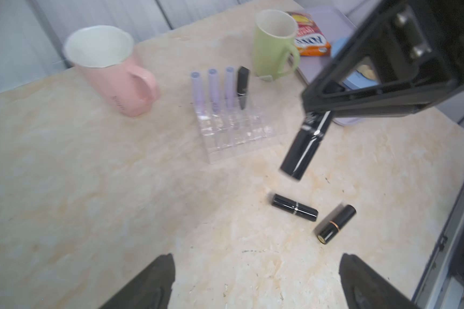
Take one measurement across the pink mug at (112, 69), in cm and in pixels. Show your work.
Actual size ≈ 7.6 cm
Endpoints: (92, 87), (134, 50)
Size in pixels = √((134 − 92)² + (87 − 50)²) = 56 px
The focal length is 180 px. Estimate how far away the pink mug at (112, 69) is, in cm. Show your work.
Distance from the camera = focal length × actual size / size in pixels = 180 × 7.6 / 56 = 24.4 cm
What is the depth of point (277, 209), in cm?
29.9
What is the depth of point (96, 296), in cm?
22.2
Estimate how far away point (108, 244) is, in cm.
24.6
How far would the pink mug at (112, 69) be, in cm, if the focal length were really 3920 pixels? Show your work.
Distance from the camera = focal length × actual size / size in pixels = 3920 × 7.6 / 56 = 532.0 cm
